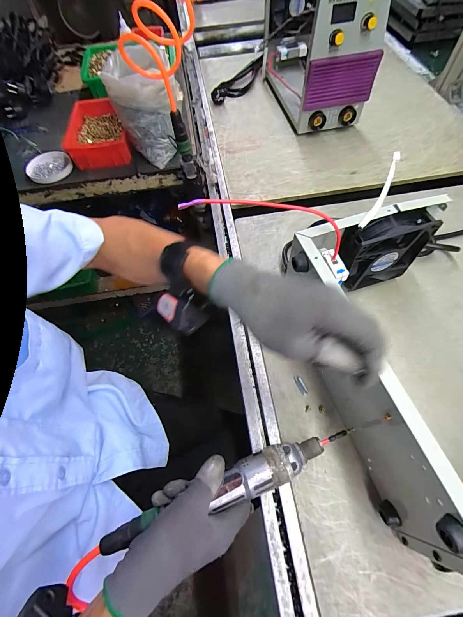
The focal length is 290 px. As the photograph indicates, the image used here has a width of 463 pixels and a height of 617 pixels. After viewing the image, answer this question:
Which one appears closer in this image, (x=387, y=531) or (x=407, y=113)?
(x=387, y=531)

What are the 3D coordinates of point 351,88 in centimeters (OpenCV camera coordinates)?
(25.9, -47.6, 62.3)

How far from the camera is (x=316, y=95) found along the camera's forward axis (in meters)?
0.629

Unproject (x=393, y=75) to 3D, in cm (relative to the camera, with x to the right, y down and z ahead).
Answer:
(47.6, -68.2, 84.5)

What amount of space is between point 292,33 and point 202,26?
18.63 inches

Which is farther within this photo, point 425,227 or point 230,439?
point 230,439

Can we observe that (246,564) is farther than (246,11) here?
No

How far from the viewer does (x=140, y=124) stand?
603 mm

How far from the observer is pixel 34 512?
29.7 cm

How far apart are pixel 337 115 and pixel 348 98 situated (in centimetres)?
4.2

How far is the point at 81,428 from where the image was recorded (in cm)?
37.7

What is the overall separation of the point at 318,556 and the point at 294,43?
3.641 ft

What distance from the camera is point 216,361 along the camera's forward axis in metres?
1.218

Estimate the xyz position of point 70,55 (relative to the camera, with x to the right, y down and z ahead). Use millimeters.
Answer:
(-509, -799, 911)

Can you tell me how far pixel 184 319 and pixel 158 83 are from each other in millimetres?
510

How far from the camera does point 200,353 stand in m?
1.240

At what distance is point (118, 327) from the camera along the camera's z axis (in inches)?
52.49

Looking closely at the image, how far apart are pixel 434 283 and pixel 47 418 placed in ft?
1.978

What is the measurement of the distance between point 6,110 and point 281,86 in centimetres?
73.6

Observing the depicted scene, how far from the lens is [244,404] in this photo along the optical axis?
41.0 centimetres

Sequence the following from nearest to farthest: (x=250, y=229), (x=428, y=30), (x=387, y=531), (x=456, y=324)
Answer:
(x=387, y=531) → (x=456, y=324) → (x=250, y=229) → (x=428, y=30)

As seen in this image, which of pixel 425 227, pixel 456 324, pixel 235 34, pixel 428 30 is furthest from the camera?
pixel 235 34

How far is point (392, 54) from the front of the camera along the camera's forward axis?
89.7 centimetres
